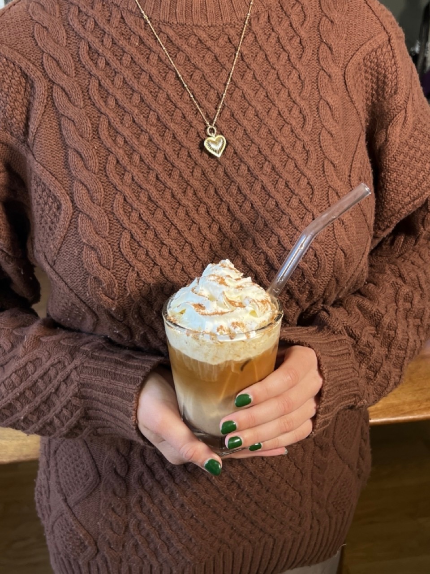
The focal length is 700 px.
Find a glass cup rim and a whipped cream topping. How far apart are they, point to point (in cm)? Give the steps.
Glass cup rim: at (223, 336), depth ≈ 47.0 cm
Whipped cream topping: at (222, 302), depth ≈ 47.9 cm
Offset in the image plane ≈ 2.3 cm
Depth offset = 47.9 - 47.0 = 0.9 cm
Distance = √(offset in the image plane² + depth offset²) = √(2.3² + 0.9²) = 2.5 cm
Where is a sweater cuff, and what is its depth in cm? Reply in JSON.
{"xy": [329, 369], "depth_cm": 54.0}
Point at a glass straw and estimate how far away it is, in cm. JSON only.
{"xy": [311, 236], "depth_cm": 51.8}
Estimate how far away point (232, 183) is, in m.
0.570
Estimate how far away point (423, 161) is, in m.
0.610
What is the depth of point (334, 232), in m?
0.578
